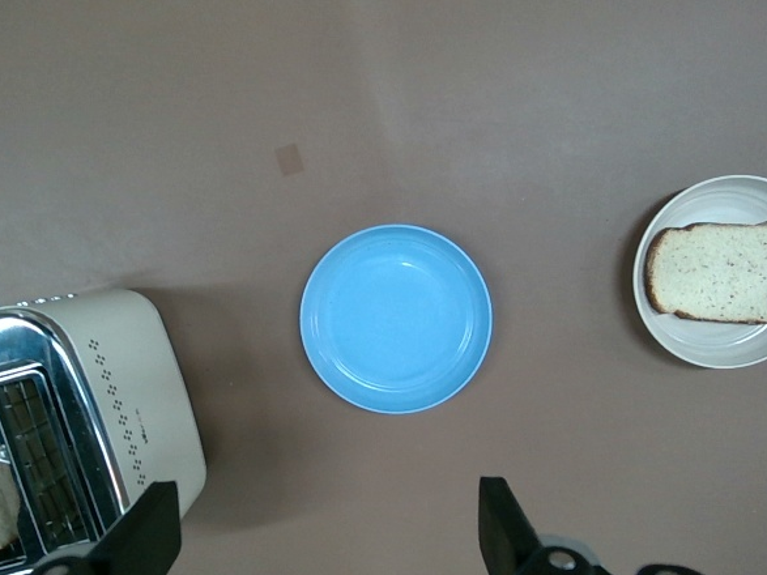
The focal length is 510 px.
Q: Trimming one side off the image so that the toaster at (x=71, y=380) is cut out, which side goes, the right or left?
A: Left
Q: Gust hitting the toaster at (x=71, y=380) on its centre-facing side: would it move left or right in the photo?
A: Left
